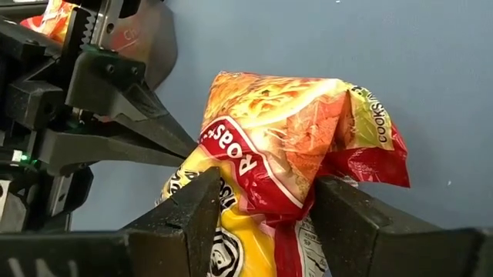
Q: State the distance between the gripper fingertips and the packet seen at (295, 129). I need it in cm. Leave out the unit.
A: 3.0
